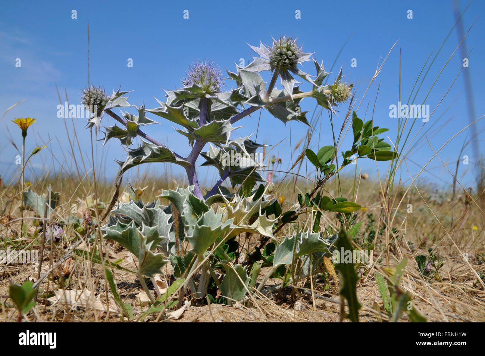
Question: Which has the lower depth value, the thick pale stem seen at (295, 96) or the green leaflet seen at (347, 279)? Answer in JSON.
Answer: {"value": "green leaflet"}

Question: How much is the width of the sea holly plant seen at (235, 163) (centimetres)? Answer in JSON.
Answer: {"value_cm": 32.9}

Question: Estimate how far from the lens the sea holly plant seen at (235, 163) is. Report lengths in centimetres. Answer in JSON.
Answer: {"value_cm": 47.3}

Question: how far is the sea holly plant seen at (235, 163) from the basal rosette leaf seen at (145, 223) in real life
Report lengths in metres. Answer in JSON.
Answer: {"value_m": 0.124}

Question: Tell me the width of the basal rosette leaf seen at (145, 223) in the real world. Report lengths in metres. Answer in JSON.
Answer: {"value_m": 0.082}

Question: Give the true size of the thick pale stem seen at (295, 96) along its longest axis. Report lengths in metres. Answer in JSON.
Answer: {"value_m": 0.071}

